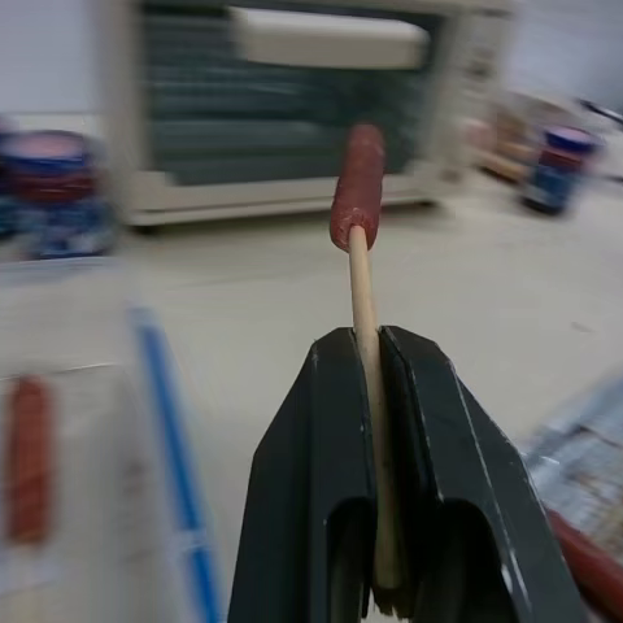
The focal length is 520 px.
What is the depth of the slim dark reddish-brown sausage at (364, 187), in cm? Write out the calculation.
Physical size ≈ 1.3 cm
Edge pixels: (337, 185), (382, 189)
Size in the image = sqrt((382 - 337)^2 + (189 - 185)^2) = 45 px
Distance = focal length * physical size / size in the image = 520 * 1.3 / 45 = 15.0 cm
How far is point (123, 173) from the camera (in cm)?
35.5
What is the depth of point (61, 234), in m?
0.347
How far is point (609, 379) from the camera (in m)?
0.326
